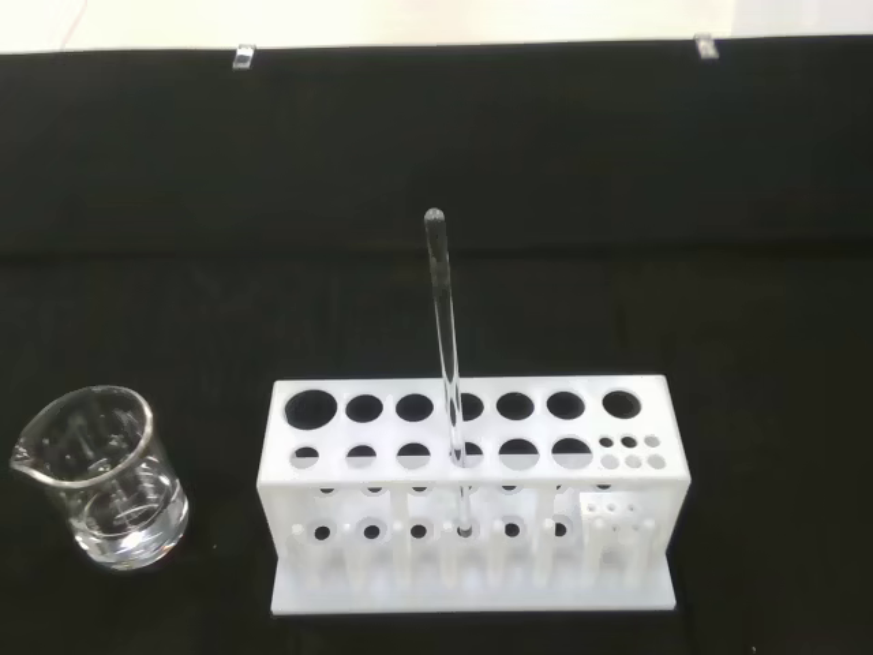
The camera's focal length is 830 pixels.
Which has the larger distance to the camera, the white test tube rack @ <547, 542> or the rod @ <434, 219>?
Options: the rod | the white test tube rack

the white test tube rack

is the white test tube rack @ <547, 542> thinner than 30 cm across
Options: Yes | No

Yes

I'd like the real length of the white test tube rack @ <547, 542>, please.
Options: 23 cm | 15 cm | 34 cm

23 cm

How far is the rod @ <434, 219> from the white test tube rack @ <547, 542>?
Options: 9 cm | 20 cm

20 cm

